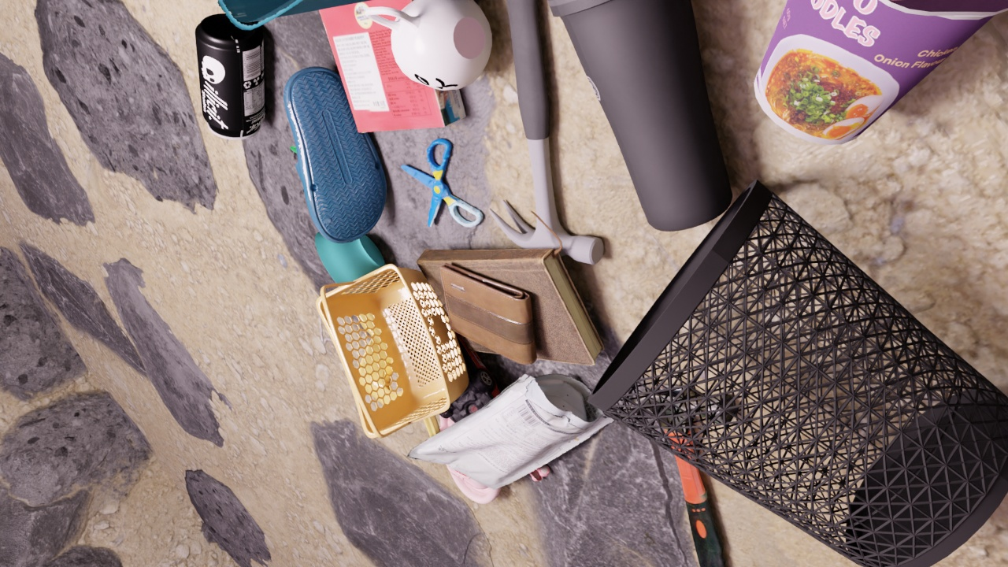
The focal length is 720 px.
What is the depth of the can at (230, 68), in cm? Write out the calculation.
Endpoints: (224, 14), (228, 137)
Real span: about 16.2 cm
Apparent span = sqrt((228 - 224)^2 + (137 - 14)^2) = 123 px
Depth = focal length * real span / apparent span = 720 * 16.2 / 123 = 94.8 cm
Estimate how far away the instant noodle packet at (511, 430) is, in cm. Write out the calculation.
Endpoints: (409, 455), (612, 420)
Real span: about 26.4 cm
Apparent span = sqrt((612 - 409)^2 + (455 - 420)^2) = 206 px
Depth = focal length * real span / apparent span = 720 * 26.4 / 206 = 92.3 cm
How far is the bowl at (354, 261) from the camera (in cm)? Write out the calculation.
Endpoints: (319, 258), (384, 258)
Real span: about 8.7 cm
Apparent span = 384 - 319 = 65 px
Depth = focal length * real span / apparent span = 720 * 8.7 / 65 = 96.4 cm
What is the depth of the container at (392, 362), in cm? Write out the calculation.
Endpoints: (369, 273), (425, 419)
Real span: about 18.6 cm
Apparent span = sqrt((425 - 369)^2 + (419 - 273)^2) = 156 px
Depth = focal length * real span / apparent span = 720 * 18.6 / 156 = 85.8 cm
